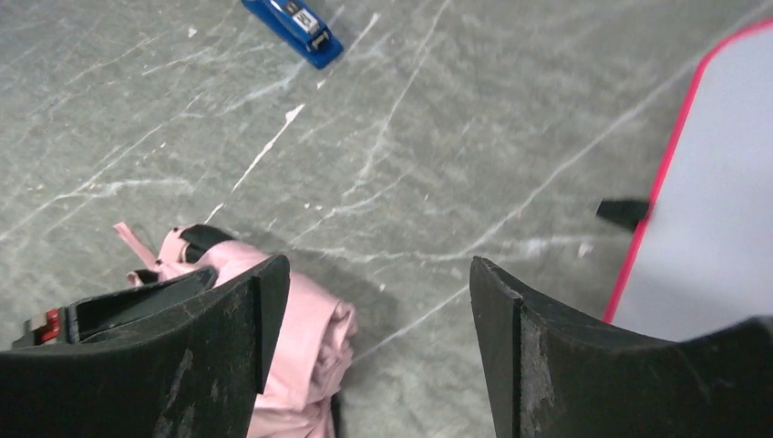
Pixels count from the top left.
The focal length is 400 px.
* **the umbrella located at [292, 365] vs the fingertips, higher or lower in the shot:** Lower.
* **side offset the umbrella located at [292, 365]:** 53 mm left.
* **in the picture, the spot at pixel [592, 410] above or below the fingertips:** Below.
